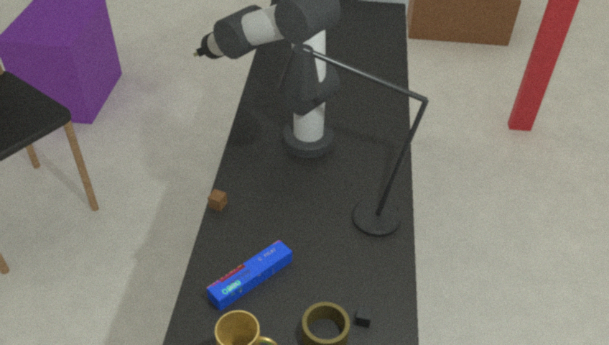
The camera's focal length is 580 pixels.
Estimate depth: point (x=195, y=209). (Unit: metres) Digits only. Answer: 2.25
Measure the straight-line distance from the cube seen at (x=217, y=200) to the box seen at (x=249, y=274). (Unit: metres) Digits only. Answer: 0.24
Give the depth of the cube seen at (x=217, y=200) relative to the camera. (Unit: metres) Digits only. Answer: 1.38
